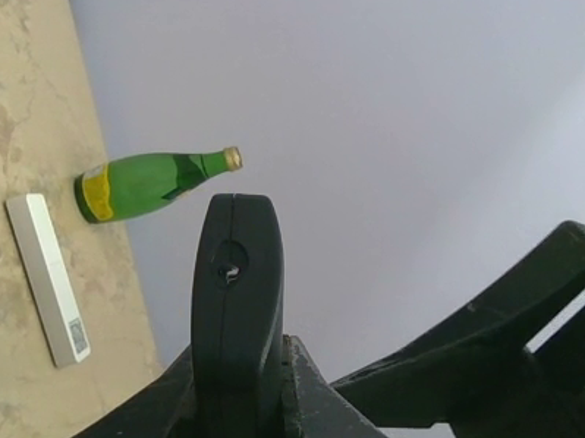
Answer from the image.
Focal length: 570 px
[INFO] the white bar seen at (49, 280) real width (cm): 3.3
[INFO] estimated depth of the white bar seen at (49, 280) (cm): 47.3
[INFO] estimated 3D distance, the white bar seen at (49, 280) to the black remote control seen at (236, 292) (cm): 42.9
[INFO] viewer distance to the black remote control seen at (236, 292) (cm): 8.7
